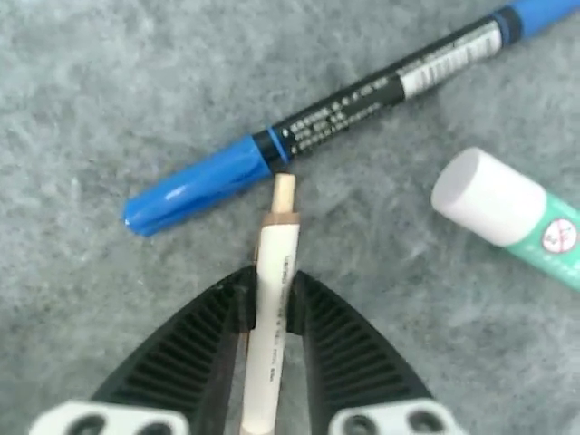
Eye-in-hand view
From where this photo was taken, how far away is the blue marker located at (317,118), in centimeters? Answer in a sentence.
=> Seen from the camera, the blue marker located at (317,118) lies at a depth of 10.7 centimeters.
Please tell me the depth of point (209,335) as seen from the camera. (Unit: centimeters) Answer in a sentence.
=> Relative to the camera, point (209,335) sits at a depth of 10.1 centimeters.
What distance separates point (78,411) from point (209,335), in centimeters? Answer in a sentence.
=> The actual distance between point (78,411) and point (209,335) is close to 3.4 centimeters.
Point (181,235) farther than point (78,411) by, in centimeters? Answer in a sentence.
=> Relative to the camera, point (181,235) is deeper than point (78,411) by 4.5 centimeters.
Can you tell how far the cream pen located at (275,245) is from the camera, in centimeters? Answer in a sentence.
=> Measured from the camera, the cream pen located at (275,245) is 12.0 centimeters away.
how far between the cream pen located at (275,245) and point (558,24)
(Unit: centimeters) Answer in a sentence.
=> The segment joining the cream pen located at (275,245) and point (558,24) has a length of 9.9 centimeters.
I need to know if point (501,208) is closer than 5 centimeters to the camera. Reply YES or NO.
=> NO
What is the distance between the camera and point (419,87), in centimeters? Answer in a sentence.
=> From where the picture was taken, point (419,87) is about 10.8 centimeters away.
